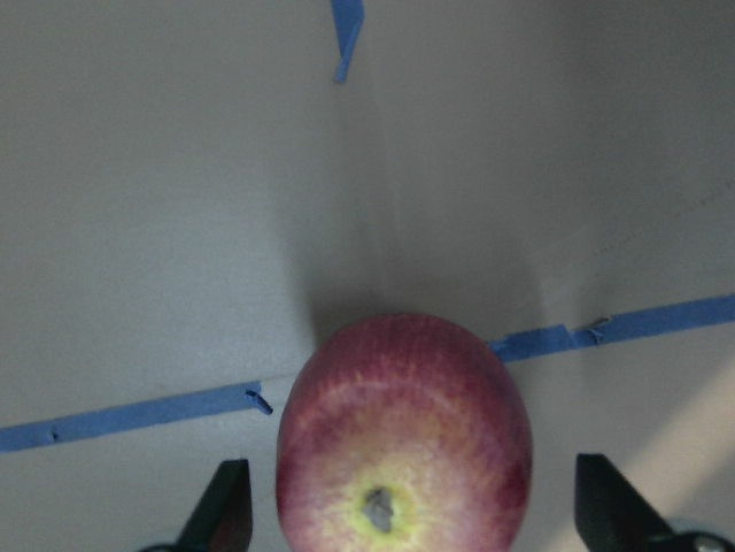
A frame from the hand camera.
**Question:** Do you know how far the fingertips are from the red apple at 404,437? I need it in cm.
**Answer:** 3.8

